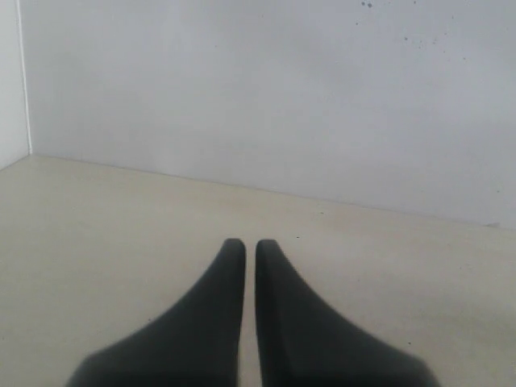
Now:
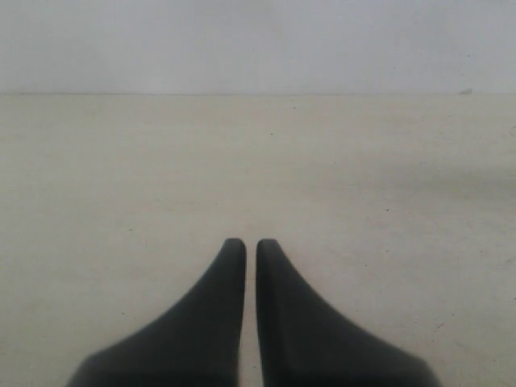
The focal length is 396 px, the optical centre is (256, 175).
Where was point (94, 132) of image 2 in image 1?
[129, 215]
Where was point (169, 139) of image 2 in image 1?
[198, 233]
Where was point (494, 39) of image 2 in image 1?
out of view
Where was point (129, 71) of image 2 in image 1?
[172, 161]
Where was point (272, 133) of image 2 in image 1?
[297, 242]
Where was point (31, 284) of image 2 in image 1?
[44, 370]
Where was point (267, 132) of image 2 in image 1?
[293, 240]
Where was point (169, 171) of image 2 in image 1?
[194, 267]
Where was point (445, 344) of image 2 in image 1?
out of view
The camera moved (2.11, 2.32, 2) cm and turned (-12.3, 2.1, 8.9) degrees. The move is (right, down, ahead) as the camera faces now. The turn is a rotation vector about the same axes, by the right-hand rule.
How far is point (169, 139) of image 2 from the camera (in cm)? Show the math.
In image 1: (198, 233)
Lens distortion: small
Without the rotation = (198, 233) rotated by (12.3, -2.1, -8.9) degrees = (187, 157)
Shift in x = 187 - 169 = 18 px
Pixels from centre = 187 - 256 = -69 px
Depth = (focal length × move right - pixels from centre × move ahead) / shift = (396 × 2.11 - (-69) × 2) / 18 = (835.56 - (-138)) / 18 = 973.56 / 18 = 54.1 cm
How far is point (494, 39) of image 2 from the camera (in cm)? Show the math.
In image 1: out of view, so can't triangulate
Depth ≈ 63.0 cm
